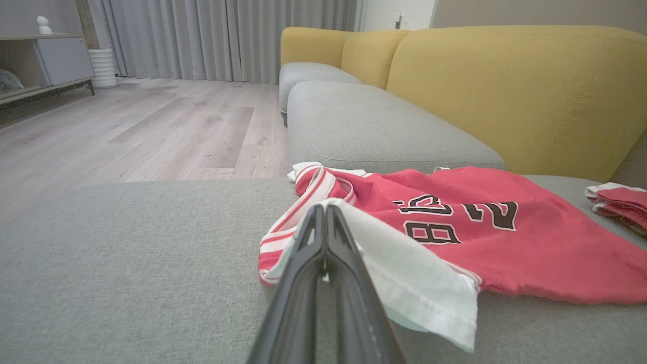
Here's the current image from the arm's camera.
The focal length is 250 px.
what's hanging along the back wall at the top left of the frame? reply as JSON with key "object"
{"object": "curtain"}
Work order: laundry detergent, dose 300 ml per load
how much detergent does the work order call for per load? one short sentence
It calls for 300 ml per load.
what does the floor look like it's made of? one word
wood
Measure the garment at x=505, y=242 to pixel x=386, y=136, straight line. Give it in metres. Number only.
0.44
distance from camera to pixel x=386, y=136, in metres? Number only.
0.64
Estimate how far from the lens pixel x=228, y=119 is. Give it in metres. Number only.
1.80
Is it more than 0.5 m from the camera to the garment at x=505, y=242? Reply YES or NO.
NO
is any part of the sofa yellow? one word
yes
